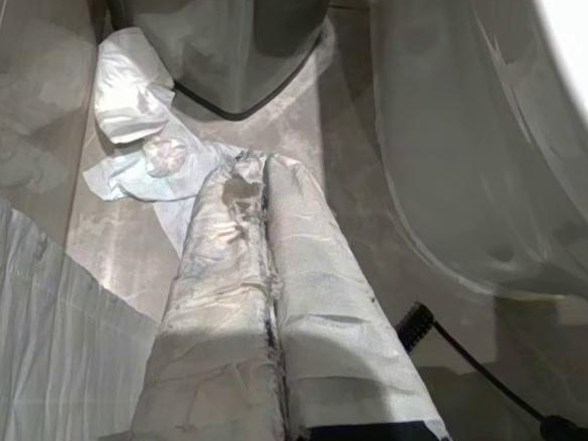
does the bowl at (559, 92) exceed 60 cm in distance from the camera
Format: JSON Answer: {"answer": false}
hey which is further back, the spot at (215, 49) or the spot at (553, 74)
Format: JSON Answer: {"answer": "spot at (215, 49)"}
Could you tell me how far apart the bowl at (559, 92) and the spot at (321, 167) really are in centimetres? Format: JSON Answer: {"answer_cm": 43.1}
What's the z-distance of the spot at (28, 303) from the camera in centimetres? Format: JSON Answer: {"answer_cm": 28.1}
please estimate depth for the spot at (150, 301)
In centimetres, please. Format: JSON Answer: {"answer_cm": 69.3}
What is the distance between the camera and the spot at (482, 439) in centimetres? Format: JSON Answer: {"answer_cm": 70.5}
what is distance of the spot at (134, 289) to the camera
In centimetres, please. Format: JSON Answer: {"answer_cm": 69.6}
